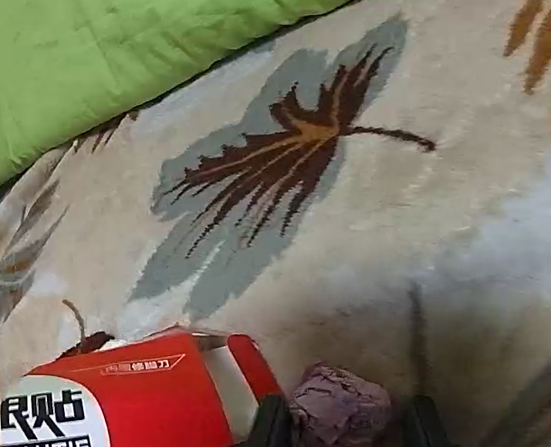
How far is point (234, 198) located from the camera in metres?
0.212

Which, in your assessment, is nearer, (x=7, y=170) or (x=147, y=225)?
(x=147, y=225)

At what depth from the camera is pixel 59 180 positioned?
1.138 feet

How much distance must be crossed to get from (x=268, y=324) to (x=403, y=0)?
173 millimetres

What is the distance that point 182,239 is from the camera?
22.0 centimetres

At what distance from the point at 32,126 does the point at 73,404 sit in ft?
1.032

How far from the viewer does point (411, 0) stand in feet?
0.701

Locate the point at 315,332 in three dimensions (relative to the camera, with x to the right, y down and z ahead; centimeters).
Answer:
(1.2, 3.5, 14.8)

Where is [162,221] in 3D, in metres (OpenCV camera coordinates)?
(-0.058, -0.002, 0.239)

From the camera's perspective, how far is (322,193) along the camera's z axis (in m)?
0.179

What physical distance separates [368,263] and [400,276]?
0.043 ft

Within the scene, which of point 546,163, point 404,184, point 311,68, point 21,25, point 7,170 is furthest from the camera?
point 7,170

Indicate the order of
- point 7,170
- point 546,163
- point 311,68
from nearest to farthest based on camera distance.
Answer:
point 546,163, point 311,68, point 7,170

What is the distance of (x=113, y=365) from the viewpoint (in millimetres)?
129

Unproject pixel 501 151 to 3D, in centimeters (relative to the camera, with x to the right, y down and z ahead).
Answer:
(7.2, -2.5, 14.1)

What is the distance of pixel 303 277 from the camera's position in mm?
163

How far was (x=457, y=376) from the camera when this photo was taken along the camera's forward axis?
0.113 m

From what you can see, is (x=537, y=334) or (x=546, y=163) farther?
(x=546, y=163)

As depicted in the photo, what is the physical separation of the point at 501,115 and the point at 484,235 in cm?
4.9

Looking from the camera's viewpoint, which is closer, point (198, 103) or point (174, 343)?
point (174, 343)

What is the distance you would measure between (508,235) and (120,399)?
119mm

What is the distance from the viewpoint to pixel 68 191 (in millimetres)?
328

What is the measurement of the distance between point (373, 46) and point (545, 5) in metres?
0.082
